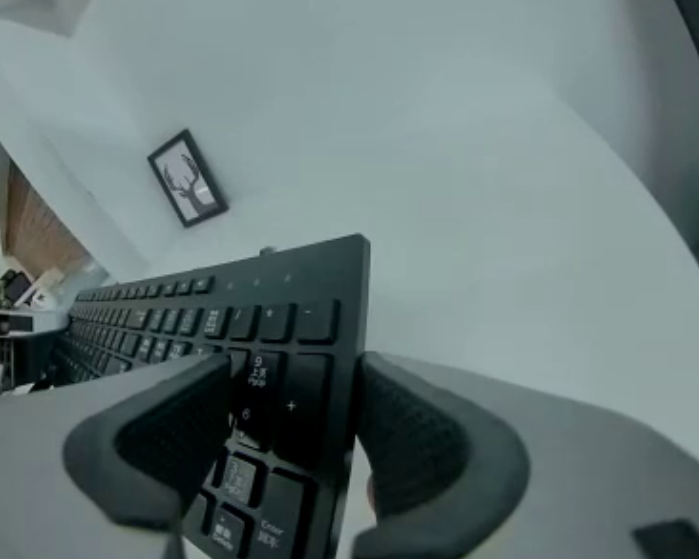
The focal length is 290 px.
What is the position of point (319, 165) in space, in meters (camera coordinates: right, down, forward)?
(-0.049, -0.202, 0.482)

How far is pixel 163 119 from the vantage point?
46.5 centimetres

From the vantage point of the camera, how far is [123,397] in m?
0.065

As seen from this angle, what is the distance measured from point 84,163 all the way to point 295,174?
463 mm

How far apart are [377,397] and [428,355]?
0.102 m

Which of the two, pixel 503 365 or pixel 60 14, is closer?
pixel 503 365

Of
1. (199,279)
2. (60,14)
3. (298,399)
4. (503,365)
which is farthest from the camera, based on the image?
(60,14)

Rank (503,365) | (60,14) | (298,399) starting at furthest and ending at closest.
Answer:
(60,14), (503,365), (298,399)

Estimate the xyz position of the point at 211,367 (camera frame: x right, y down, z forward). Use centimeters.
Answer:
(-4.8, 3.4, 9.8)

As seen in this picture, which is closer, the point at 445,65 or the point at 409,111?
the point at 445,65

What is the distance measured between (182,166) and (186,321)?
0.550 m

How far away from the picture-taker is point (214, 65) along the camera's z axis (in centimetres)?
36.1

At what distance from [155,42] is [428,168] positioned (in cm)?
52.9

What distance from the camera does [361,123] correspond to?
40.6 cm

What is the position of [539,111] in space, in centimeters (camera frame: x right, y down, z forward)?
(25.0, -19.4, 30.0)

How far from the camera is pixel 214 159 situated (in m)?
0.521

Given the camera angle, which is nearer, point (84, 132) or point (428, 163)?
point (428, 163)

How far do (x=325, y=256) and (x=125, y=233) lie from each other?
0.624 metres

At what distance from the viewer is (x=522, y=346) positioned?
6.69 inches

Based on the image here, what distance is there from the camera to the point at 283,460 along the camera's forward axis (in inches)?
4.08

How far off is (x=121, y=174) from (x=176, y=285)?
1.916 ft

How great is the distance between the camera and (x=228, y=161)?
518 millimetres

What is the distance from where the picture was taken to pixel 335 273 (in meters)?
0.116
